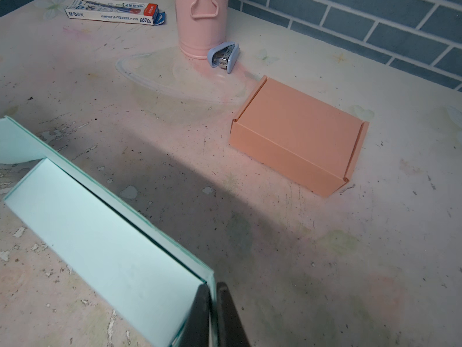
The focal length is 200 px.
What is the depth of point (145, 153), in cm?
28.0
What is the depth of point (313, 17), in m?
0.42
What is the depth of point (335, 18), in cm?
40.2
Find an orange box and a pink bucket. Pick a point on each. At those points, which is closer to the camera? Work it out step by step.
Orange box: pixel (304, 138), depth ≈ 24.7 cm
Pink bucket: pixel (200, 13), depth ≈ 31.0 cm
Compare the depths: 24.7 < 31.0
Answer: orange box
